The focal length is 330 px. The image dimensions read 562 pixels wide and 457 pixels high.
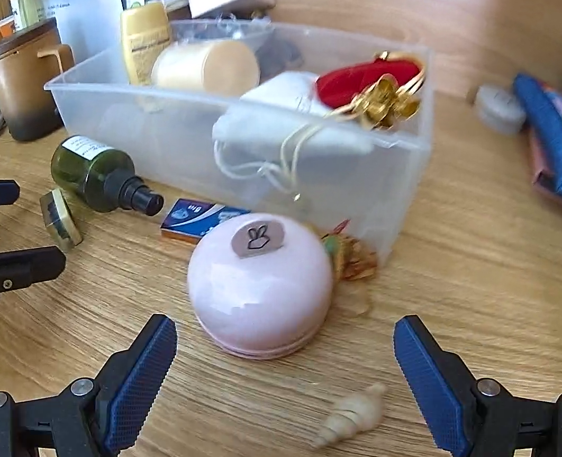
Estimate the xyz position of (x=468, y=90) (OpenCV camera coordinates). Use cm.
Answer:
(22.2, -16.6, 32.0)

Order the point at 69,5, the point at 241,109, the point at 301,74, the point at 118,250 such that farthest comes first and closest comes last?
1. the point at 69,5
2. the point at 301,74
3. the point at 118,250
4. the point at 241,109

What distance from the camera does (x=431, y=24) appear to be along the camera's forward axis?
28.4 centimetres

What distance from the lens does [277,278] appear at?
11.9cm

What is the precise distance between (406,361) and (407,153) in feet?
0.248

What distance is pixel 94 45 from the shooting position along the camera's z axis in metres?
0.291

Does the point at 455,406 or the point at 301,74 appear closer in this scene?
the point at 455,406

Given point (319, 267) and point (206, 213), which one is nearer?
point (319, 267)

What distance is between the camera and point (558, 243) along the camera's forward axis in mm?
183

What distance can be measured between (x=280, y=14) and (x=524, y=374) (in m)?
0.413

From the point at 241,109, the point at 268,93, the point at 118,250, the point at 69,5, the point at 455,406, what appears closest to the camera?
the point at 455,406

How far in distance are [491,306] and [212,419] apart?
0.505ft

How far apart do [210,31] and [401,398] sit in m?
0.328

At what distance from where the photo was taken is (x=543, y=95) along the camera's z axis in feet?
0.732

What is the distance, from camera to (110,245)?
17.6 cm

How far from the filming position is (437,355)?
0.269 ft

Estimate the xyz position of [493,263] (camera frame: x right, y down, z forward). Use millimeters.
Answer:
(132, 21, 172)

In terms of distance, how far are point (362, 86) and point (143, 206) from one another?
14.3 cm

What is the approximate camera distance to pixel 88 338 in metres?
0.136

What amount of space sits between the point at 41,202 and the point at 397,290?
0.220 metres

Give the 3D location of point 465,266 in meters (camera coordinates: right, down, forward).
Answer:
(0.109, 0.022, 0.170)

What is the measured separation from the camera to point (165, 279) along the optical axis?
0.162m

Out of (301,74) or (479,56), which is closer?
(301,74)
